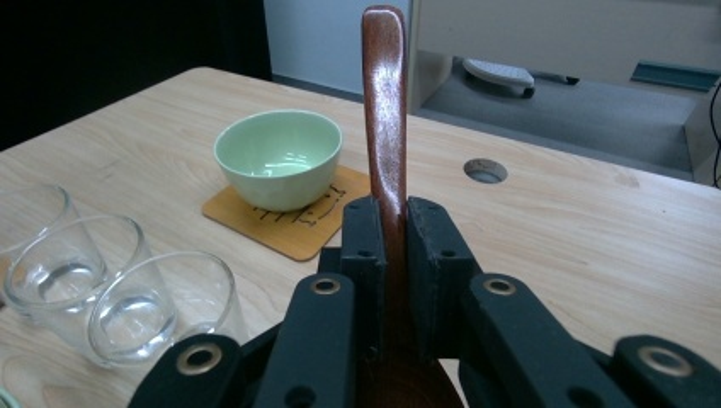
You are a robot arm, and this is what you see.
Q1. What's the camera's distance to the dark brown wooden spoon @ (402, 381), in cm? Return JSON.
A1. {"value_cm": 8.3}

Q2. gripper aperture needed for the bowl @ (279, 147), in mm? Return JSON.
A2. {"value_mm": 112}

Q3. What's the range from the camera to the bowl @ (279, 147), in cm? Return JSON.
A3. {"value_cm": 41.2}

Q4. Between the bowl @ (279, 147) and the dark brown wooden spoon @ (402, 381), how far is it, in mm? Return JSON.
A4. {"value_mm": 359}

